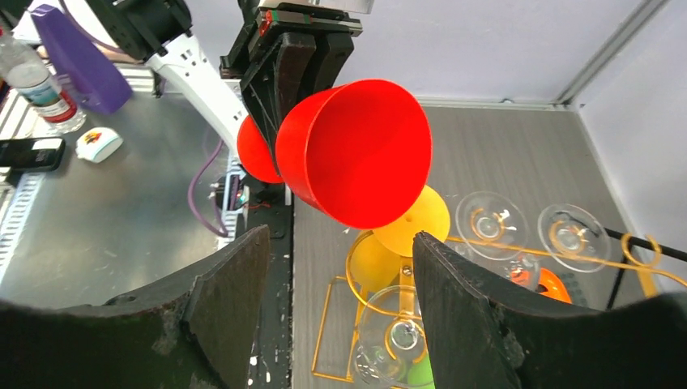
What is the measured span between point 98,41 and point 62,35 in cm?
7.1

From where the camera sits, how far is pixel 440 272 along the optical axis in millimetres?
105

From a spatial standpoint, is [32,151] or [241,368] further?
[32,151]

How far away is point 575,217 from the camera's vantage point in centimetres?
34.2

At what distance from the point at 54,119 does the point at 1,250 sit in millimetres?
252

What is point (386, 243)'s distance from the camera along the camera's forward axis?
30.8 centimetres

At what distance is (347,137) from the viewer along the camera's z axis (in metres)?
0.222

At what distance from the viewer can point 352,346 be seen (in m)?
0.572

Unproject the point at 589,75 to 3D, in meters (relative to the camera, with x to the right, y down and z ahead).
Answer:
(0.602, -0.295, 0.855)

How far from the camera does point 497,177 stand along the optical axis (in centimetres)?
76.8

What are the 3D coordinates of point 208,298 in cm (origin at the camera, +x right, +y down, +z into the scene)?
(-3.3, 2.5, 8.4)

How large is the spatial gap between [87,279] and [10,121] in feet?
1.320

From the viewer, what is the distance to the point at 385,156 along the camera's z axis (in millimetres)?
228

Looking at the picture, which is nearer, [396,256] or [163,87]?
[396,256]

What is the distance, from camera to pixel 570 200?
2.492 ft

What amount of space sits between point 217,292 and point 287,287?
0.542 m
